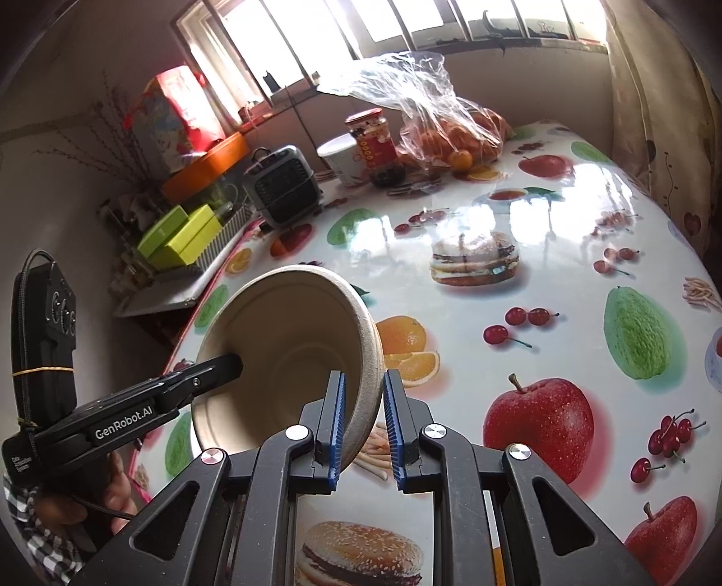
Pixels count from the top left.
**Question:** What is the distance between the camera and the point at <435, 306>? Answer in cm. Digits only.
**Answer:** 24.8

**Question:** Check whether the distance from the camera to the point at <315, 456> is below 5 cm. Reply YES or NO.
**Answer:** NO

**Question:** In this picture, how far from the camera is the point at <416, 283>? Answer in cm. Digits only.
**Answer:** 27.4

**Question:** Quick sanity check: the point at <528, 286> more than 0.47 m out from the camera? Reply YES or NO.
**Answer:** NO

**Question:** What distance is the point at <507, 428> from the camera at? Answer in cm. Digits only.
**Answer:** 15.6

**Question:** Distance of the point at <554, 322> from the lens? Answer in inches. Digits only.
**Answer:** 7.3

